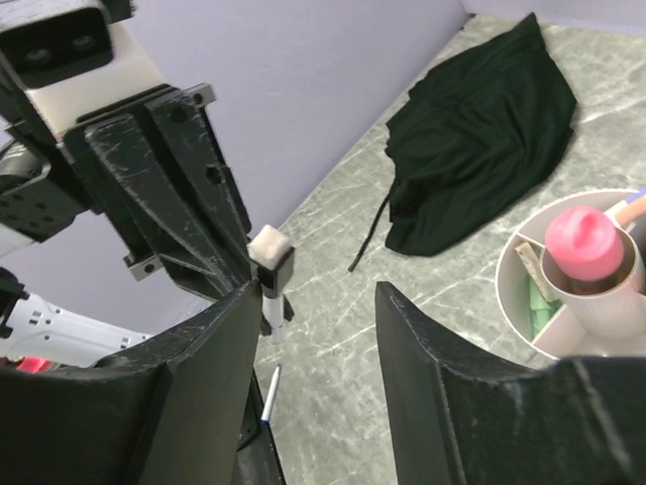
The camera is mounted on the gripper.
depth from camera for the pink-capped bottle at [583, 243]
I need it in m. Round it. 0.26 meters
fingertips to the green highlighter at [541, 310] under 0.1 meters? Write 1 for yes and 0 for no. 0
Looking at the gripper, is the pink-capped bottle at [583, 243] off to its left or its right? Right
